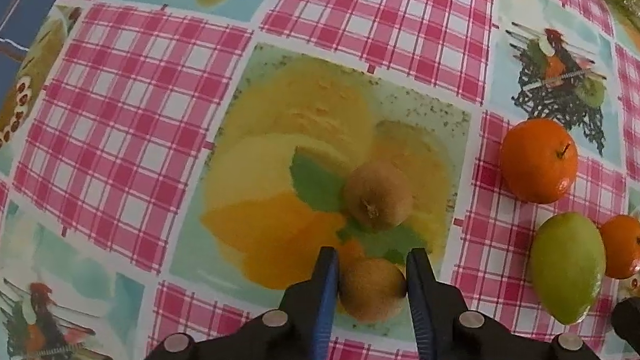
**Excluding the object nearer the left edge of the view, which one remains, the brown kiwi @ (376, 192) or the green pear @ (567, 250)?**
the green pear

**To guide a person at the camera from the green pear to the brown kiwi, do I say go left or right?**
left

